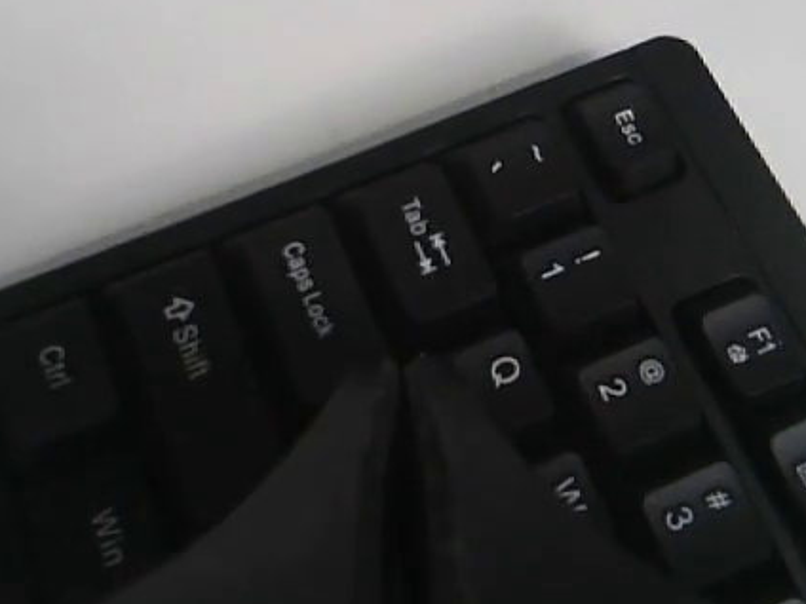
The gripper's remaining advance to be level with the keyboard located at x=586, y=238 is 1.3 inches.
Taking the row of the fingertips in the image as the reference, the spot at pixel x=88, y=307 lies above it.
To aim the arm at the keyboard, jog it 1.1 inches right and 0.8 inches up.
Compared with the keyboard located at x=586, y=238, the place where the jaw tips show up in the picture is lower.
